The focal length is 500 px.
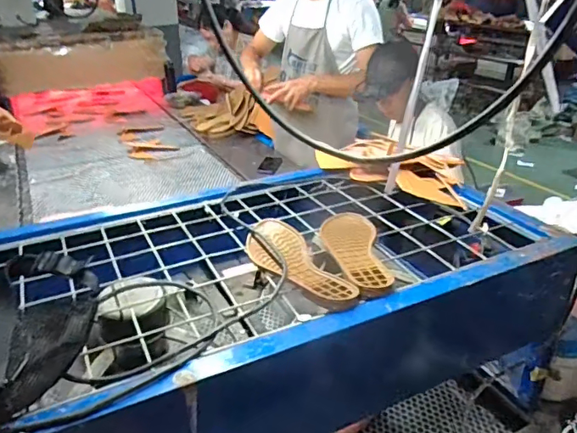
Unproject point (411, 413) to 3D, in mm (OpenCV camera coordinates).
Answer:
(243, 391, 992)

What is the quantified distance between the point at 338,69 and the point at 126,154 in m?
1.242

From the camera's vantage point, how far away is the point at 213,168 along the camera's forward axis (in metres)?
2.462

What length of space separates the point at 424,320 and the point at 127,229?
0.610 m

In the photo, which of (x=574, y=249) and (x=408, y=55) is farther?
(x=408, y=55)

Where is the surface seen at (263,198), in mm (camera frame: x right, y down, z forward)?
(-52, -38, 1045)

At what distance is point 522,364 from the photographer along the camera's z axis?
0.930 meters

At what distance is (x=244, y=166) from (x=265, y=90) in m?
0.380

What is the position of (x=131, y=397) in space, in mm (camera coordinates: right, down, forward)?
(-167, 192, 531)

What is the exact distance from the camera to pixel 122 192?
7.560ft

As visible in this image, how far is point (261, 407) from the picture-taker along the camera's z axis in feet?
3.217

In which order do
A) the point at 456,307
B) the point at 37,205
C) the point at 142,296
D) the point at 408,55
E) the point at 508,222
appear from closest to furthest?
1. the point at 142,296
2. the point at 508,222
3. the point at 456,307
4. the point at 408,55
5. the point at 37,205

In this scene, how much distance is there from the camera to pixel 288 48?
2.211m

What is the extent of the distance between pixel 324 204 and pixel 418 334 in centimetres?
32.8

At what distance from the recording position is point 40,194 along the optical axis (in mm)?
2238

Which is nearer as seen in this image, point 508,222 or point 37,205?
point 508,222

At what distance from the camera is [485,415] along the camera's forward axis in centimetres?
98.5

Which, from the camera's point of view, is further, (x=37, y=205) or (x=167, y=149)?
(x=167, y=149)

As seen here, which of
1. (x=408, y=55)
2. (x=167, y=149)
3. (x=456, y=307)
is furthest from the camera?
(x=167, y=149)

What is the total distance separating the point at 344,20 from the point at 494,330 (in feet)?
5.006

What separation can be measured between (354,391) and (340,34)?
1553mm

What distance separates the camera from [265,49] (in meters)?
2.422

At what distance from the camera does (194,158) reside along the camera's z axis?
260.1 cm
